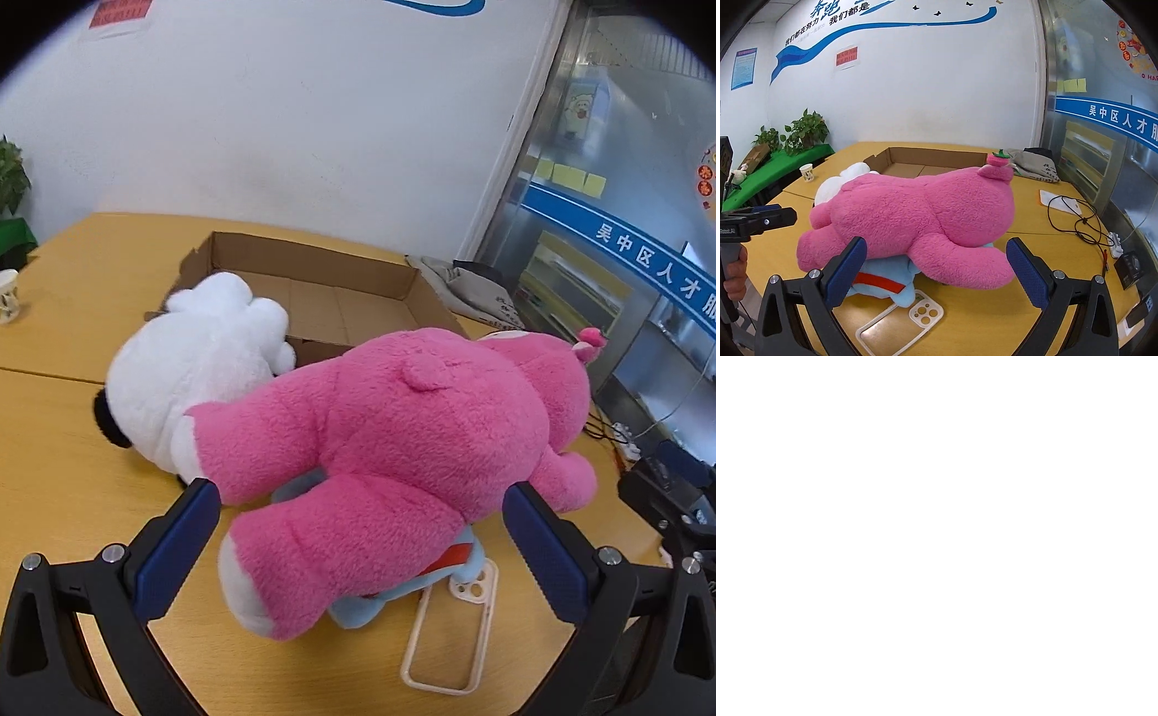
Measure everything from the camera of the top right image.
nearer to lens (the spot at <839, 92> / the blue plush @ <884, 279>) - the blue plush @ <884, 279>
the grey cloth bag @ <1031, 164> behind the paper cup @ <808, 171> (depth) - 0.129 m
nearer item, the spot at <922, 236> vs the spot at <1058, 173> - the spot at <922, 236>
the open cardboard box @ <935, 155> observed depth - 0.702 m
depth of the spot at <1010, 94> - 0.825 m
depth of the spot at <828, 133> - 1.160 m
